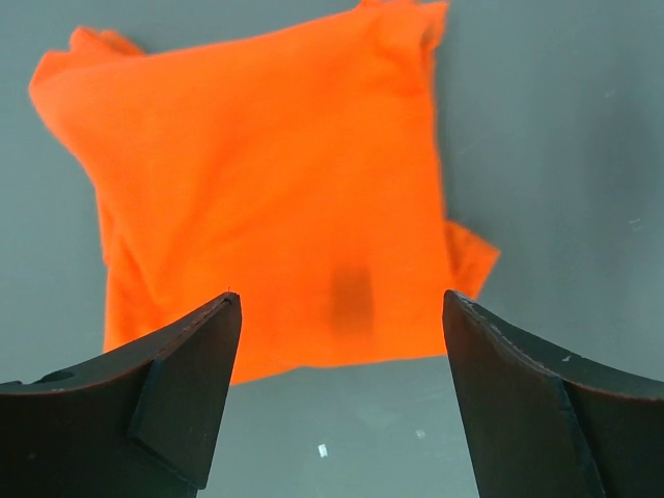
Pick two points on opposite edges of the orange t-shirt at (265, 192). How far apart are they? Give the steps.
True size ≈ 16.8 cm
Edges: (245, 40), (290, 369)
Apparent size = √((290 − 245)² + (369 − 40)²) = 332 px
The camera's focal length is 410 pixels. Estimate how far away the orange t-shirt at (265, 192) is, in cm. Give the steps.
Distance from the camera = focal length × true size ÷ apparent size = 410 × 16.8 ÷ 332 = 20.7 cm
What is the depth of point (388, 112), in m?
0.224
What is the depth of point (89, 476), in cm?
6.6
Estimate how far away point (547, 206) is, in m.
0.254
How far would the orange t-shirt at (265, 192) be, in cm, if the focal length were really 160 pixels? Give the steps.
Distance from the camera = focal length × true size ÷ apparent size = 160 × 16.8 ÷ 332 = 8.1 cm
